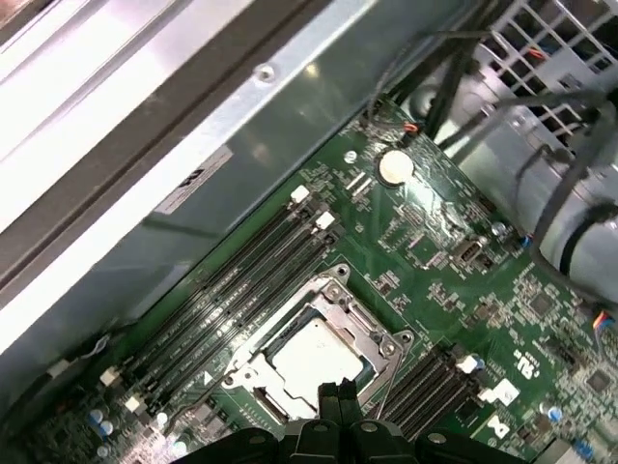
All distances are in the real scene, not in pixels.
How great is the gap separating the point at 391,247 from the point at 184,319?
0.432 ft

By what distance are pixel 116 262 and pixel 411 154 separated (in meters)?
0.178

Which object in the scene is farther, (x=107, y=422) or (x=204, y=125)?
(x=107, y=422)

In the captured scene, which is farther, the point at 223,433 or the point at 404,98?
the point at 404,98

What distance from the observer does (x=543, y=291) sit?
0.234m

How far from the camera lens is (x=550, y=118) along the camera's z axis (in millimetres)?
234

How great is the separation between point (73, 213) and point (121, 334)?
0.553 ft

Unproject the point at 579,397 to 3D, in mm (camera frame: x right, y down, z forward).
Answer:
(167, 98, 231)

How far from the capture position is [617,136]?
0.159 m

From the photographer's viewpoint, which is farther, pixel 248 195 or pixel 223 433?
pixel 223 433

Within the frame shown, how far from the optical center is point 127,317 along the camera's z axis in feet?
0.687

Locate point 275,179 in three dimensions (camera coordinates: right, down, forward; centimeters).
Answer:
(-1.8, -3.3, 21.8)

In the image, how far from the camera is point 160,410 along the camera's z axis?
22.2cm

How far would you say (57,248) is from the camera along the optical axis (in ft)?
0.268

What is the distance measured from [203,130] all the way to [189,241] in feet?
0.341

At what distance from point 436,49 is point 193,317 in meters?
0.230

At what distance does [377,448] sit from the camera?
9.8 centimetres

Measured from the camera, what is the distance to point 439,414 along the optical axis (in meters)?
0.224

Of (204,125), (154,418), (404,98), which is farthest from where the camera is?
(404,98)

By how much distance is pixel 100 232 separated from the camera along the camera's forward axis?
0.082 m

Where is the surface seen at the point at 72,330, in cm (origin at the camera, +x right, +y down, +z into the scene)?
(-9.6, 3.8, 15.5)

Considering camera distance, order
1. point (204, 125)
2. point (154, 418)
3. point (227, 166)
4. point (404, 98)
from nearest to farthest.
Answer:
point (204, 125), point (227, 166), point (154, 418), point (404, 98)

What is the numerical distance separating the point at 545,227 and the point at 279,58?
175 mm
